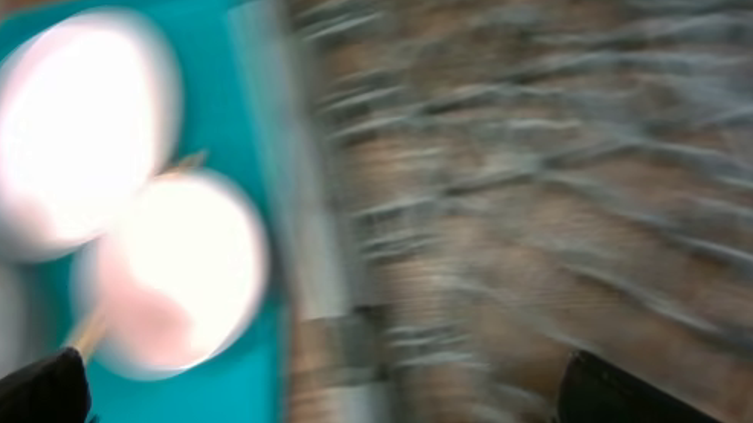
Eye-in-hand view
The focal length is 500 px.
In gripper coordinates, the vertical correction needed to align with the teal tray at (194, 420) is 8.1 in down.
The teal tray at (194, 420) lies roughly 10.9 in from the fingertips.
